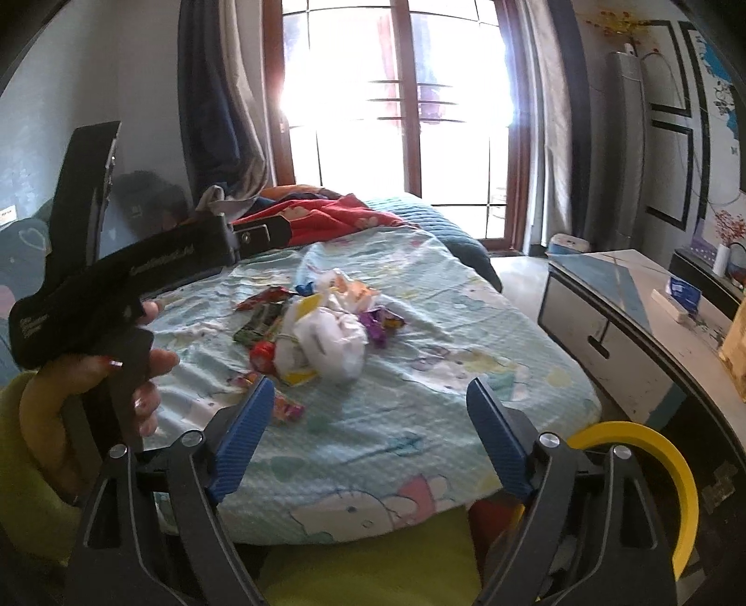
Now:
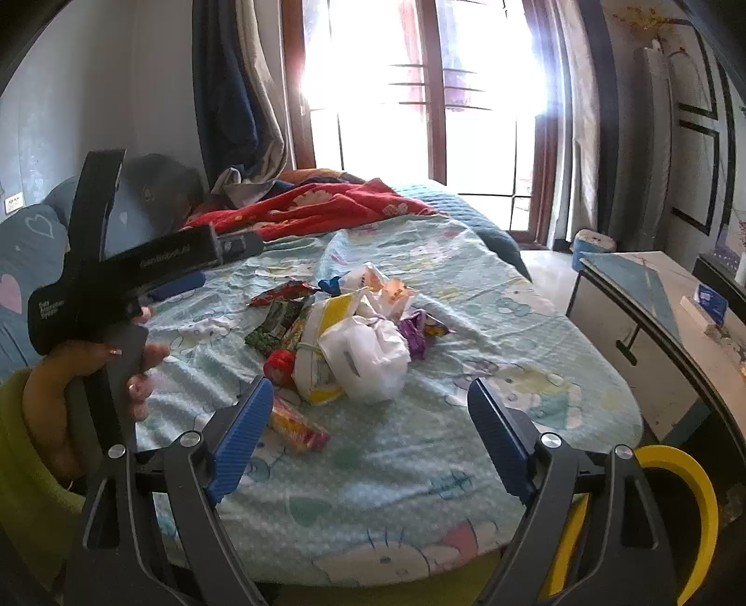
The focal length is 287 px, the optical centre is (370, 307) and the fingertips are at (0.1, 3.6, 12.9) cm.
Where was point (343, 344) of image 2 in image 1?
[311, 329]
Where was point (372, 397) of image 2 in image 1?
[338, 376]
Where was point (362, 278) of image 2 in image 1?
[332, 282]
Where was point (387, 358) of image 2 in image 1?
[346, 338]
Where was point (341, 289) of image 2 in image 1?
[314, 292]
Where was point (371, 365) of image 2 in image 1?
[333, 344]
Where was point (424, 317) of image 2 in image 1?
[384, 312]
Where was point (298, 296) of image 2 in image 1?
[278, 300]
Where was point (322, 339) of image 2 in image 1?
[295, 327]
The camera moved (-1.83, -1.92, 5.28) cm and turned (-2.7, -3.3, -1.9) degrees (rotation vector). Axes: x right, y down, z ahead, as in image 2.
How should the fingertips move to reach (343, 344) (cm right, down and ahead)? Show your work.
In image 1: (311, 329)
Lens distortion: small
With the camera's turn undone = (311, 329) rotated by (2.7, 3.3, 1.9) degrees = (328, 314)
Shift in y = 314 - 344 = -30 px
Pixels from centre = 314 - 307 = 7 px
Depth = (focal length * move down - pixels from centre * move ahead) / shift = (287 * (-1.92) - 7 * 5.28) / (-30) = (-551.04 - 36.96) / (-30) = -588 / (-30) = 19.6 cm
Right of the camera = (x - centre x) * depth / focal length = (343 - 370) * 19.6 / 287 = -1.8 cm
Down from the camera = (y - centre y) * depth / focal length = (344 - 307) * 19.6 / 287 = 2.5 cm
From the fingertips = (right, down, depth) - fingertips = (-1.8, 2.5, 19.6) - (0.1, 3.6, 12.9) = (-1.9, -1.1, 6.7) cm
Would closing now pinch that exact spot? no
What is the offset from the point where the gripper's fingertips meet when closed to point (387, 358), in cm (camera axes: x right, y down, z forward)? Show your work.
In image 1: (346, 338)
Lens distortion: small
With the camera's turn undone = (346, 338) rotated by (2.7, 3.3, 1.9) degrees = (362, 324)
Shift in y = 324 - 358 = -34 px
Pixels from centre = 324 - 307 = 17 px
Depth = (focal length * move down - pixels from centre * move ahead) / shift = (287 * (-1.92) - 17 * 5.28) / (-34) = (-551.04 - 89.76) / (-34) = -640.8 / (-34) = 18.8 cm
Right of the camera = (x - centre x) * depth / focal length = (387 - 370) * 18.8 / 287 = 1.1 cm
Down from the camera = (y - centre y) * depth / focal length = (358 - 307) * 18.8 / 287 = 3.3 cm
From the fingertips = (right, down, depth) - fingertips = (1.1, 3.3, 18.8) - (0.1, 3.6, 12.9) = (1.0, -0.3, 5.9) cm
Would closing now pinch that exact spot? no
